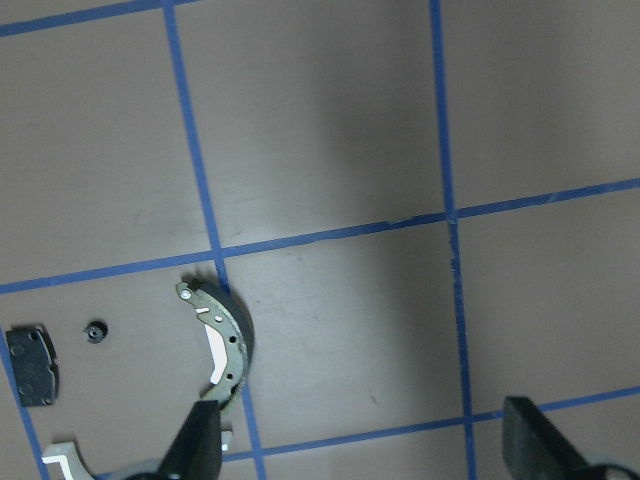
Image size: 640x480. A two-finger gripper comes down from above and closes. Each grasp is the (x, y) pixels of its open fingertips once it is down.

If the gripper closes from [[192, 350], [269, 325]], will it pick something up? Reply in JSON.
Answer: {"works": true}

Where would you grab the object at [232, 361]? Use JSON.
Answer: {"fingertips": [[198, 339], [259, 323]]}

